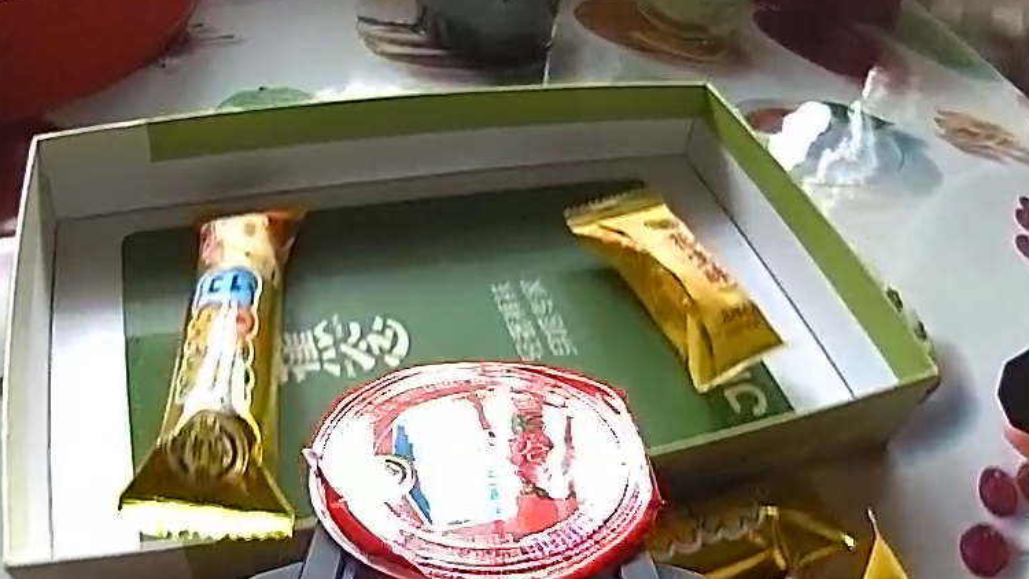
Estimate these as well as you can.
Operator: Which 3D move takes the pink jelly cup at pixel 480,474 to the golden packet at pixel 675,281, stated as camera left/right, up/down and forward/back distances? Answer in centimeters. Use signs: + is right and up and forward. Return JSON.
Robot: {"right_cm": 6.0, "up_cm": 2.6, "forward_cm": 14.0}
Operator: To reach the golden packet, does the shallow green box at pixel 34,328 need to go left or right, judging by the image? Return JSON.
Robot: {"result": "right"}
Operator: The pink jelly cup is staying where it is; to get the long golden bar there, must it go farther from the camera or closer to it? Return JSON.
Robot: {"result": "closer"}
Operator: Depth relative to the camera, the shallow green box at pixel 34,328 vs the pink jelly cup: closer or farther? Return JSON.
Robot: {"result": "farther"}
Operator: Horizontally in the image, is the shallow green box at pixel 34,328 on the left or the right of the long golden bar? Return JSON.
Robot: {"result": "left"}
